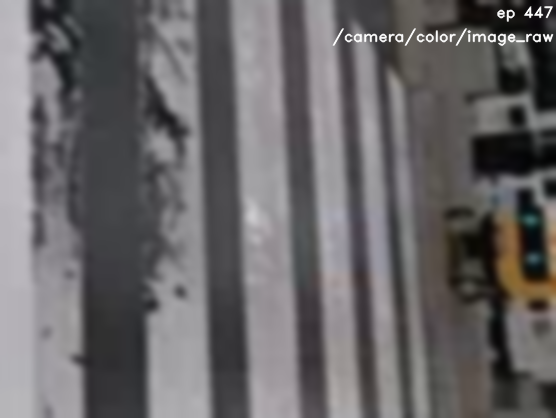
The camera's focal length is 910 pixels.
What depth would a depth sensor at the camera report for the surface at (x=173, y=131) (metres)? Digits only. 2.54
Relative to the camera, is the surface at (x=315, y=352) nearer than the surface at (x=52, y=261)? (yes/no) No
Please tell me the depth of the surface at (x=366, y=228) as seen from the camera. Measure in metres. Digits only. 4.73
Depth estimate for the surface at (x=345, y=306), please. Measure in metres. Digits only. 4.20
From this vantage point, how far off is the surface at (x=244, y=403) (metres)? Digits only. 2.88
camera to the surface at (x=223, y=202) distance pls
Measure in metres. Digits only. 2.86
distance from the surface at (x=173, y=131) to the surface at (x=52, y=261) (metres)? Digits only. 0.78
